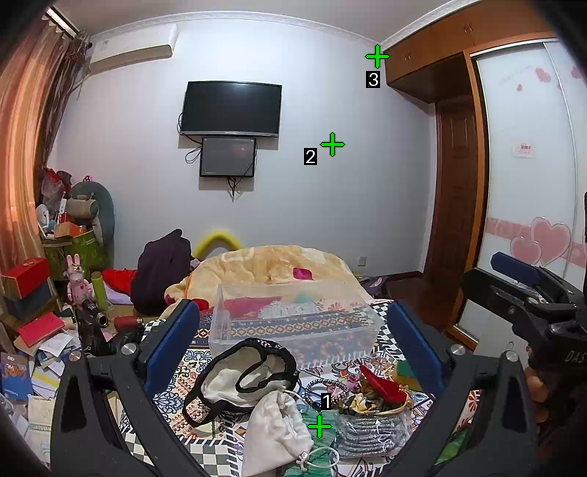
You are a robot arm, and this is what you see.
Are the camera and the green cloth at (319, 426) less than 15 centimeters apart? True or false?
false

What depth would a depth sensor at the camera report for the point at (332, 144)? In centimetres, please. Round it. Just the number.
174

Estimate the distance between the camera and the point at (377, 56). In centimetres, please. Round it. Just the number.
165

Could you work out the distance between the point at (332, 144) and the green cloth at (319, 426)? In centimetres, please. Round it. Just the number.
186

